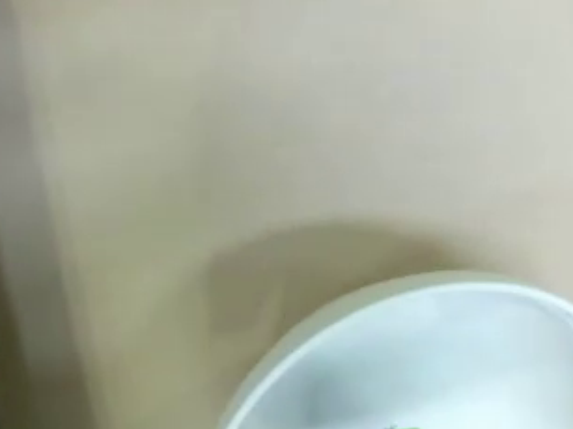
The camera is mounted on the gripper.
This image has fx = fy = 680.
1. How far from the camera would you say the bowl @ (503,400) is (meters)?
0.182 m
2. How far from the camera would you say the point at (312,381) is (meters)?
0.172 m
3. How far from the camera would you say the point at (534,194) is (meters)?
0.201 m
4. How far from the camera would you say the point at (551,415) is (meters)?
0.183 m
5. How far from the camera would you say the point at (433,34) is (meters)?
0.180 m
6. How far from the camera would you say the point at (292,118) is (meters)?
0.174 m
